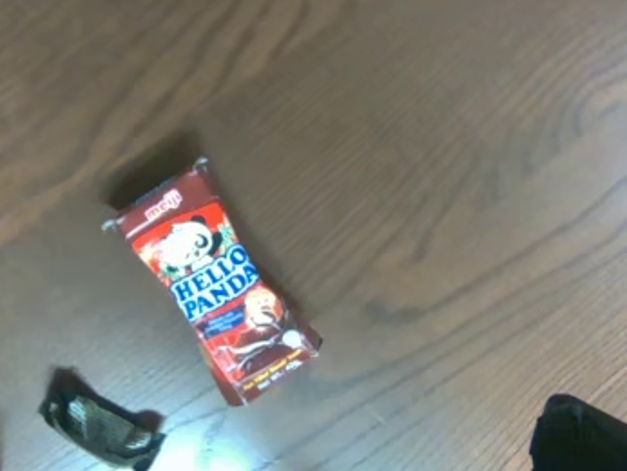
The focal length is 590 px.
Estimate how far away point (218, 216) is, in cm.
35.8
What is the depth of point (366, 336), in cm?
42.4
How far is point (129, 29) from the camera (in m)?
0.40
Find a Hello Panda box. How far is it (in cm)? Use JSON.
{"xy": [260, 341], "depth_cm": 36.4}
